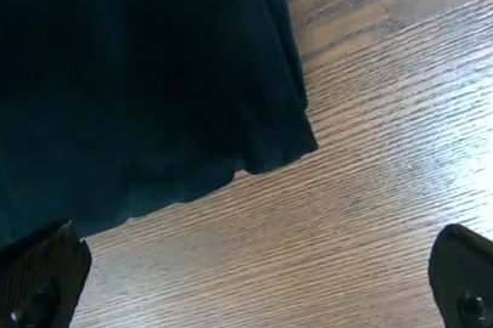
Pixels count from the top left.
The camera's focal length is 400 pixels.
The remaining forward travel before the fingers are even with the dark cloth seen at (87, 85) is 0.061 metres.
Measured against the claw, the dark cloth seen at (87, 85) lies left.
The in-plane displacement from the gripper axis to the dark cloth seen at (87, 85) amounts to 0.060 metres to the left and 0.032 metres up.
